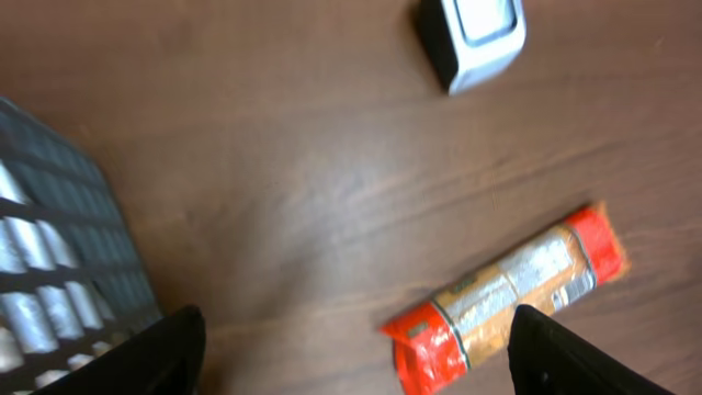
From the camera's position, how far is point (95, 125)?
36.2 centimetres

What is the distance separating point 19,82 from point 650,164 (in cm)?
74.8

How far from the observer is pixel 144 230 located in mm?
358

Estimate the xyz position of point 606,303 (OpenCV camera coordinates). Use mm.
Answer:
(314, 129, 437)

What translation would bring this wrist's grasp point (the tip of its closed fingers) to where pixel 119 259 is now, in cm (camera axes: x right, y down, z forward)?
(-19.6, 1.7, 20.2)

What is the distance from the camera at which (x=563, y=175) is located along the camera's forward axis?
447 mm

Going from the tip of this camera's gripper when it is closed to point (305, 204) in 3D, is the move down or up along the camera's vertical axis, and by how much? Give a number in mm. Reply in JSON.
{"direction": "up", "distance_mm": 28}

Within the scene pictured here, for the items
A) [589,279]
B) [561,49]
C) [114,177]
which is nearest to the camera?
[114,177]

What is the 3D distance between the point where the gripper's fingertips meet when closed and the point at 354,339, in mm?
308

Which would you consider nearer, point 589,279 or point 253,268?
point 253,268

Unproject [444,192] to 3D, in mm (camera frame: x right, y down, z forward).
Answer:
(108, -7, 417)

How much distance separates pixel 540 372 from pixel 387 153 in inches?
13.47

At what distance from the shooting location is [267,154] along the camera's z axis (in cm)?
38.8

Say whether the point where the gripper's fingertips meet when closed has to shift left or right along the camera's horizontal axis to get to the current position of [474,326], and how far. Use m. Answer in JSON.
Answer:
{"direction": "right", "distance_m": 0.127}

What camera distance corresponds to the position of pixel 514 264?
38.9 centimetres

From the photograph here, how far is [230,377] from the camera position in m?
0.356

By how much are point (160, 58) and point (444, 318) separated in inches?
16.07

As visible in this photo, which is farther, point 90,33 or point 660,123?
point 660,123

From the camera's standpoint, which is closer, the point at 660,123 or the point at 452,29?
the point at 452,29

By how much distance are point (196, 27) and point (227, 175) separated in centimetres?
16.9

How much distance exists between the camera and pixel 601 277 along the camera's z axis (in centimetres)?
40.7

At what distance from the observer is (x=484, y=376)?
1.312 ft

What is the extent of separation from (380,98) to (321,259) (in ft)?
0.647

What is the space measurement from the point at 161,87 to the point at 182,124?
0.152 ft

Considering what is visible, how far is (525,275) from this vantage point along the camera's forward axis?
38.4 centimetres

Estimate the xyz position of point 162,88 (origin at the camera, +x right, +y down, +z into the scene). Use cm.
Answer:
(-20.3, -11.8, 37.7)

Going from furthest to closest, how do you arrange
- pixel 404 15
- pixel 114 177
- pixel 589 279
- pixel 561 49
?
1. pixel 561 49
2. pixel 404 15
3. pixel 589 279
4. pixel 114 177
